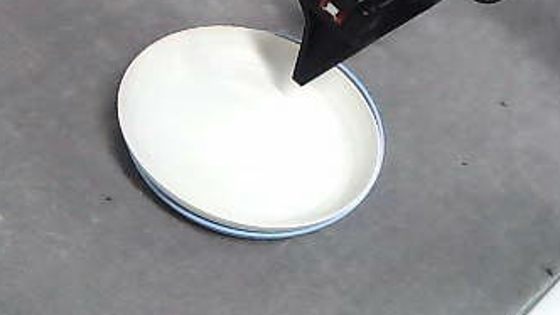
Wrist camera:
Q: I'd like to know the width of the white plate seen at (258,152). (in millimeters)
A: 202 millimeters
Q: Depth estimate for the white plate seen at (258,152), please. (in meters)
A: 0.581 meters
